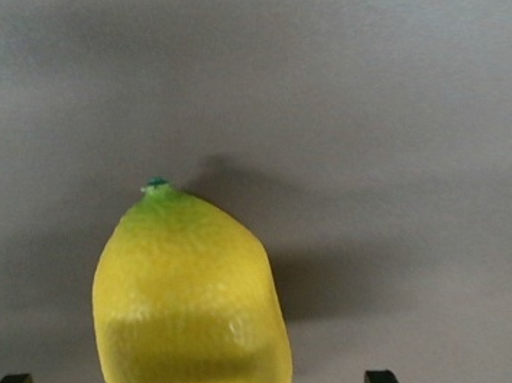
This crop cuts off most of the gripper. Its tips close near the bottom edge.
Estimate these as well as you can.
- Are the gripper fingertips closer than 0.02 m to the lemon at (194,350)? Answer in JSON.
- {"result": true}
